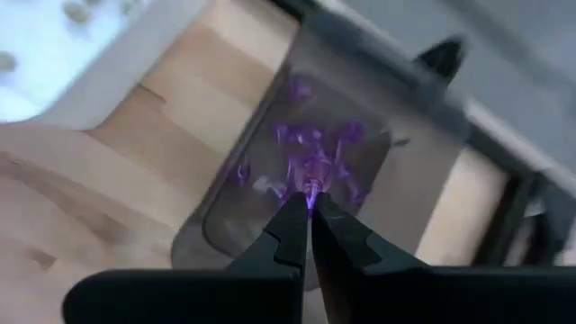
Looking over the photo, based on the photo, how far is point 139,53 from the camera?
204 mm

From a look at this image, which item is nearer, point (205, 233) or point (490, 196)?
point (205, 233)

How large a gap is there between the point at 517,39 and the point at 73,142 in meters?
0.466

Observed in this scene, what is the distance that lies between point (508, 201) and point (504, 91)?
0.407 feet

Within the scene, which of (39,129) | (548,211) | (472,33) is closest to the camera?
(39,129)

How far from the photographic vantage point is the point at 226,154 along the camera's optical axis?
0.250 meters

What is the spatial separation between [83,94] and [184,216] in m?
0.114

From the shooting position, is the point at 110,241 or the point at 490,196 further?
the point at 490,196

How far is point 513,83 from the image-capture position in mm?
330

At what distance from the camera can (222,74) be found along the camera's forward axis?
0.839ft

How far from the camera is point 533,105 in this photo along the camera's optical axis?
1.094 ft

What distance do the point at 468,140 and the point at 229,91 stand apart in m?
0.240

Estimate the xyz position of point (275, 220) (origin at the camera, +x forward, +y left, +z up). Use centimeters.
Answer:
(8.2, 0.3, -1.6)

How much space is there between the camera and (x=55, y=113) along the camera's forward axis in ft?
0.546

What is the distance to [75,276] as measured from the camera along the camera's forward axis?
21.9 centimetres

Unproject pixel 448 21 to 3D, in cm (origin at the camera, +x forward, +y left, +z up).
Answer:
(31.8, -17.8, 15.3)

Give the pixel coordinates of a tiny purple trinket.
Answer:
(311, 187)

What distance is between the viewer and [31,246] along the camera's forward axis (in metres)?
0.214
